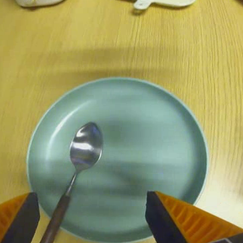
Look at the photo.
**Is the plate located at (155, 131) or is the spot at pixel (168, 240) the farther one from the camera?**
the plate located at (155, 131)

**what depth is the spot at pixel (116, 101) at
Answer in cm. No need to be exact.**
about 26 centimetres

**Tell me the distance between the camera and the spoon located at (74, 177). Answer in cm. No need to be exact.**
about 24 centimetres

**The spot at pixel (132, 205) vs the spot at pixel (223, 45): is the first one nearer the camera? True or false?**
true

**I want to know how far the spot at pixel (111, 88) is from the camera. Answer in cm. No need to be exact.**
about 26 centimetres

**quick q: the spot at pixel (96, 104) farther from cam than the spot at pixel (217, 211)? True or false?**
true

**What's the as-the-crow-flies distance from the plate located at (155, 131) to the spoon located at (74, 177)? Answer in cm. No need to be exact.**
about 11 centimetres

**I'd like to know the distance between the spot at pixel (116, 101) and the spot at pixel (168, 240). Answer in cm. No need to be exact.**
about 19 centimetres

